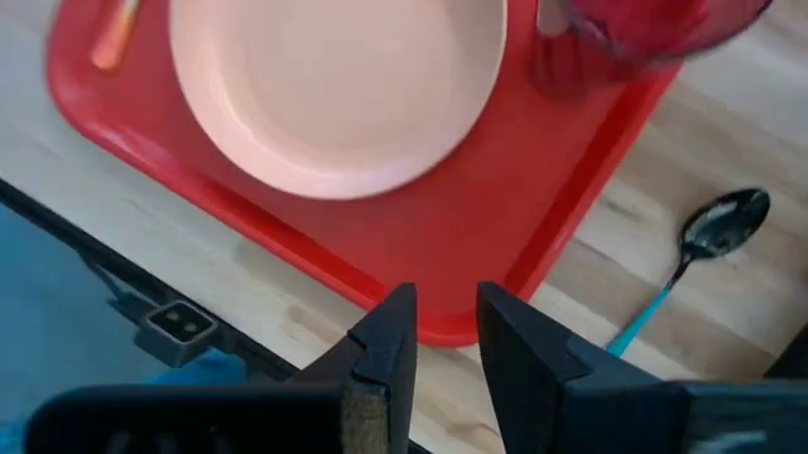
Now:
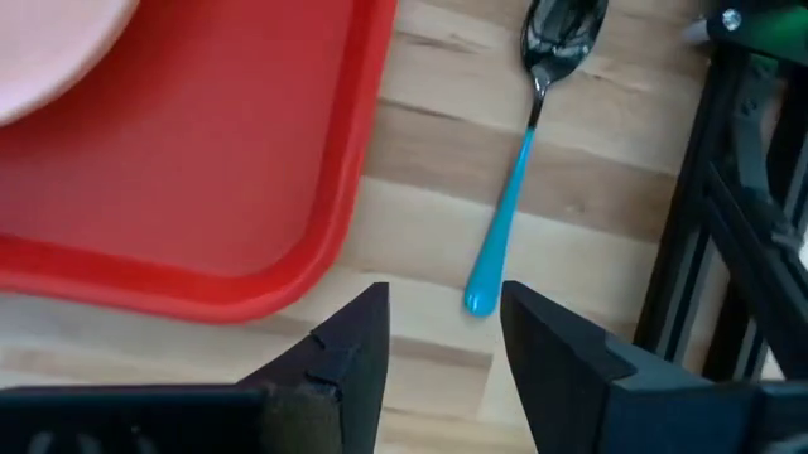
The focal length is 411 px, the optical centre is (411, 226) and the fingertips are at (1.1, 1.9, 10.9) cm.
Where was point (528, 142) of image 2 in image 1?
[663, 294]
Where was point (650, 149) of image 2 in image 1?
[760, 330]
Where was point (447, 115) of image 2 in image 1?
[611, 258]
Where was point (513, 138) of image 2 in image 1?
[653, 288]
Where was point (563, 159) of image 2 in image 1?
[685, 314]
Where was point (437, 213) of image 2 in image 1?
[578, 319]
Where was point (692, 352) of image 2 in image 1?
out of view
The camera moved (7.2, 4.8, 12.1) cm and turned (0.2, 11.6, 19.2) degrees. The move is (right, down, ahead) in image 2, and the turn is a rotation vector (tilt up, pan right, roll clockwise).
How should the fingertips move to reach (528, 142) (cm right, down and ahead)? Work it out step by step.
Same point in image 1: (663, 294)
Lens distortion: small
With the camera's turn undone = (663, 294) rotated by (-0.2, -11.6, -19.2) degrees = (569, 223)
Disparity in y = 223 - 142 = 81 px
Pixels from centre = 223 - 226 = -3 px
Depth = (focal length * move down - pixels from centre * move ahead) / disparity = (411 * 4.8 - (-3) * 12.1) / 81 = (1972.8 - (-36.3)) / 81 = 2009.1 / 81 = 24.8 cm
Right of the camera = (x - centre x) * depth / focal length = (528 - 411) * 24.8 / 411 = 7.1 cm
Down from the camera = (y - centre y) * depth / focal length = (142 - 226) * 24.8 / 411 = -5.1 cm
From the fingertips = (right, down, depth) - fingertips = (7.1, -5.1, 24.8) - (1.1, 1.9, 10.9) = (6.0, -7.0, 13.9) cm
Between the fingers? no
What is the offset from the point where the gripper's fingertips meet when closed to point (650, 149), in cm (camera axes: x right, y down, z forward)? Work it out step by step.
Same point in image 1: (760, 330)
Lens distortion: small
With the camera's turn undone = (760, 330) rotated by (-0.2, -11.6, -19.2) degrees = (650, 226)
Disparity in y = 226 - 149 = 77 px
Pixels from centre = 226 - 226 = 0 px
Depth = (focal length * move down - pixels from centre * move ahead) / disparity = (411 * 4.8 - 0 * 12.1) / 77 = (1972.8 - 0) / 77 = 1972.8 / 77 = 25.6 cm
Right of the camera ≈ 15.1 cm
Down from the camera ≈ -4.9 cm
From the fingertips = (right, down, depth) - fingertips = (15.1, -4.9, 25.6) - (1.1, 1.9, 10.9) = (14.0, -6.8, 14.7) cm
Between the fingers? no
